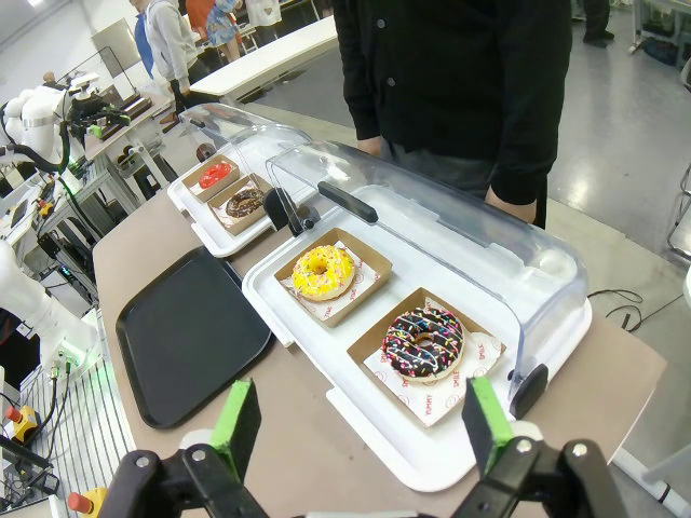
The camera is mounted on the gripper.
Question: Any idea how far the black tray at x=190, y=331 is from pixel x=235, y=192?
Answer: roughly 358 millimeters

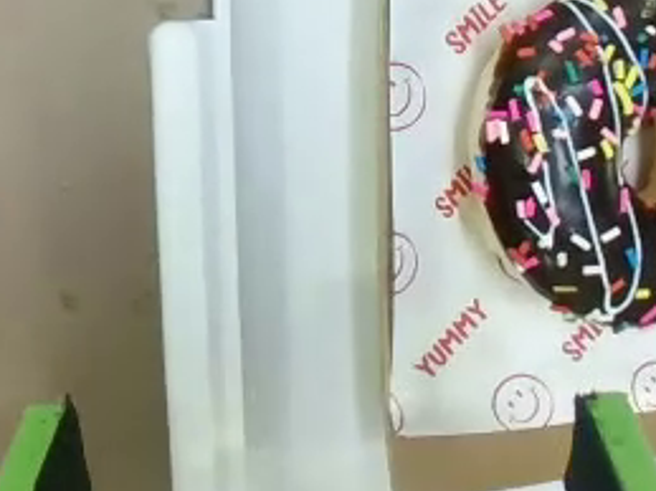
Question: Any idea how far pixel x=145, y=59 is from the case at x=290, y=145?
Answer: roughly 44 millimeters

